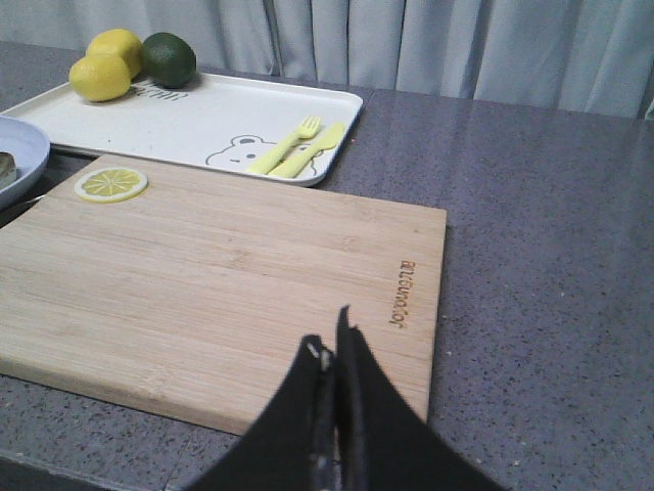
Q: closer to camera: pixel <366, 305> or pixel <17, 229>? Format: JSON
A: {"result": "pixel <366, 305>"}
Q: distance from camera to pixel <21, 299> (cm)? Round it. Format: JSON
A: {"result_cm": 32}
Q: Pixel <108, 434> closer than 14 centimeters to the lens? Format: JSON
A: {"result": false}
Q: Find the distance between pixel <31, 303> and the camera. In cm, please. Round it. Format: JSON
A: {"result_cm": 32}
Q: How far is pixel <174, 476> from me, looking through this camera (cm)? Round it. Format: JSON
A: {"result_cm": 25}
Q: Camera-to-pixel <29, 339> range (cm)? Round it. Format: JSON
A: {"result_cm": 29}
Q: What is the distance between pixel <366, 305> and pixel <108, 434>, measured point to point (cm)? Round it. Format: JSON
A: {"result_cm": 16}
